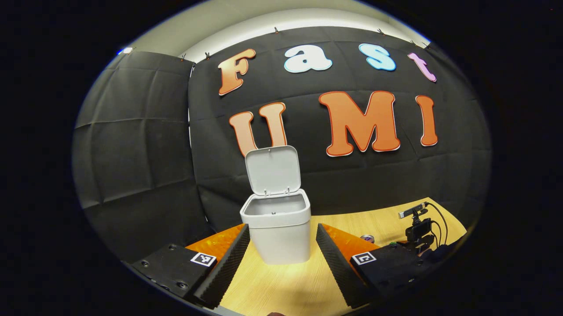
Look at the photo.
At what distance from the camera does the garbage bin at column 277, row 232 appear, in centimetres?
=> 38.1
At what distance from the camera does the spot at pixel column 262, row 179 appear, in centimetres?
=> 55.7
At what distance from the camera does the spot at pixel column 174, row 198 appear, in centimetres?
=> 58.8
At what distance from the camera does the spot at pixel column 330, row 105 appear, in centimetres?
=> 55.2
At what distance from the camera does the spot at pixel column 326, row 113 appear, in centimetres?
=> 57.4
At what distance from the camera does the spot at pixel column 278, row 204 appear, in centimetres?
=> 56.5
